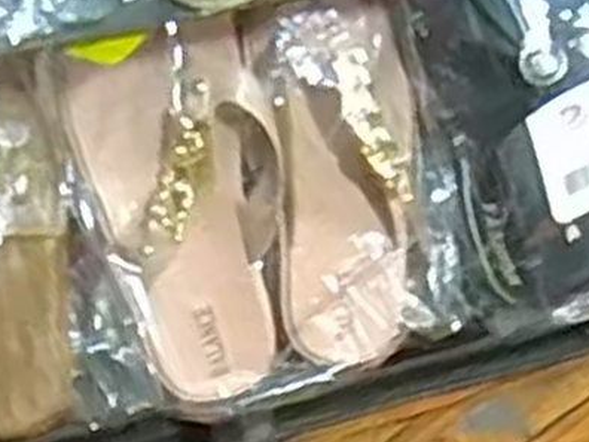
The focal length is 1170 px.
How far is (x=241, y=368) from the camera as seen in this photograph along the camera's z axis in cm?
62.0

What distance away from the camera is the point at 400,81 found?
61.8 cm

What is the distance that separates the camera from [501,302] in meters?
0.666

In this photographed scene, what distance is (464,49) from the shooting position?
59.2cm

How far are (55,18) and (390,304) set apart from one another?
0.804ft

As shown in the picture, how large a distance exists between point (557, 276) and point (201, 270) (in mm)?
195

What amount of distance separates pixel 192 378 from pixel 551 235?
0.207 meters

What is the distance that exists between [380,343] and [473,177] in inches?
3.98

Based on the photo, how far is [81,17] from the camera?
1.574ft

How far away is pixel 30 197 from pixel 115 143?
2.10 inches

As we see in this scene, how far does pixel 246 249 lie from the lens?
0.615m

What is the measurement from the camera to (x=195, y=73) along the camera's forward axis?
1.862 ft

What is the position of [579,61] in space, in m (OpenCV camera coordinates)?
(0.135, -0.075, 0.567)

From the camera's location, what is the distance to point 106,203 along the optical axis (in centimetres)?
59.6

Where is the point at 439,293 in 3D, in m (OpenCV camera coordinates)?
(0.078, 0.040, 0.635)

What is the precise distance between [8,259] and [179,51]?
13.8cm

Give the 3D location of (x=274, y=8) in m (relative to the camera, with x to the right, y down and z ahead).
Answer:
(-0.010, -0.104, 0.580)

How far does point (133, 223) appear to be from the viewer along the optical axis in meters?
0.597
